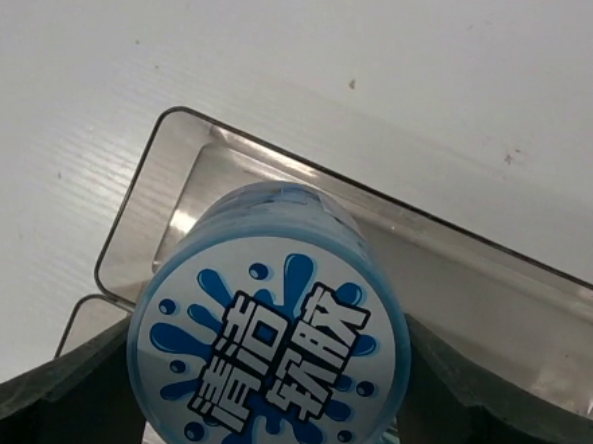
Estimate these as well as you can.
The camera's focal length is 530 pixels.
> What distance lies between the round blue-white patterned roll and the tips of the gripper?
[A] 0.09 meters
[B] 0.06 meters
[C] 0.04 meters
[C] 0.04 meters
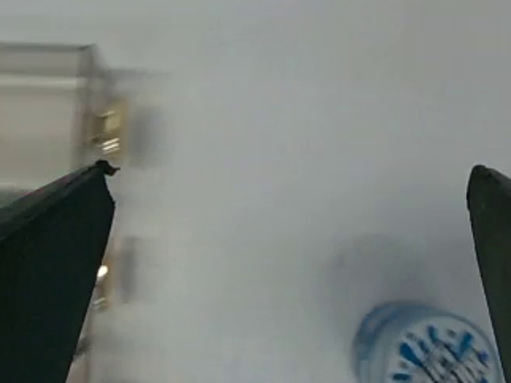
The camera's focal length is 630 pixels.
> What distance lies between the round blue-white patterned roll @ x=427, y=367 and the tips of the gripper?
[A] 0.30 meters
[B] 0.20 meters
[B] 0.20 meters
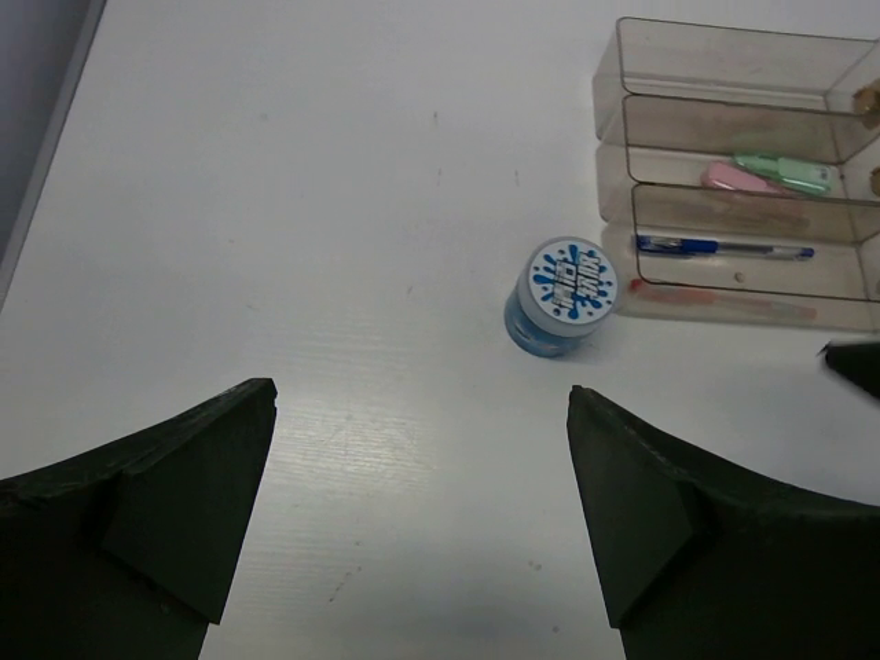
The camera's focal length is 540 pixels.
> What distance lies between the blue pen and the tips of the gripper?
[A] 0.17 meters
[B] 0.35 meters
[C] 0.04 meters
[D] 0.08 meters
[B] 0.35 meters
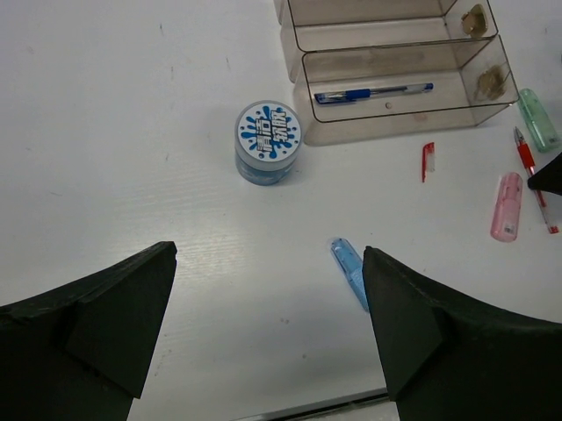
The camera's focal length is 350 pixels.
> What distance lies between the blue pen @ x=342, y=96 and the tips of the gripper?
[A] 0.31 meters
[B] 0.21 meters
[A] 0.31 meters
